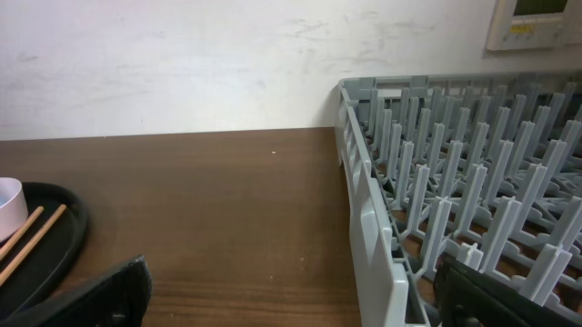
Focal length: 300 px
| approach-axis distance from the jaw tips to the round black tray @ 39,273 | 16.0cm |
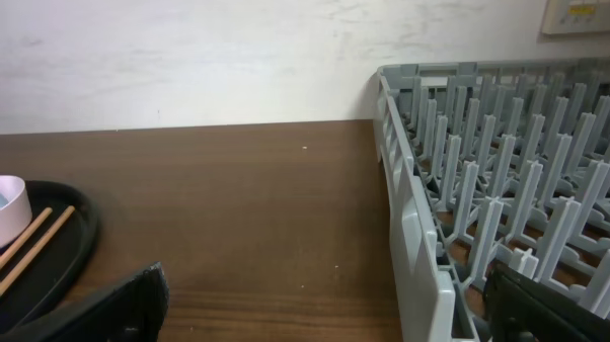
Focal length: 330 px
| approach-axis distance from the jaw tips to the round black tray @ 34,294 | 14.6cm |
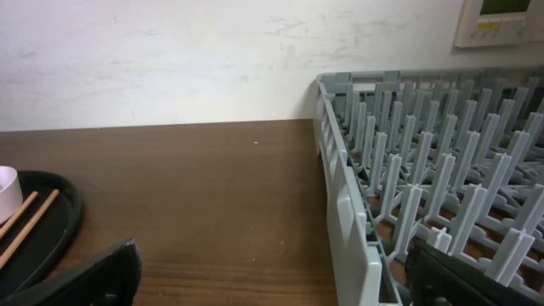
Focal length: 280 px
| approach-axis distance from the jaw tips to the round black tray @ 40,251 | 16.7cm |
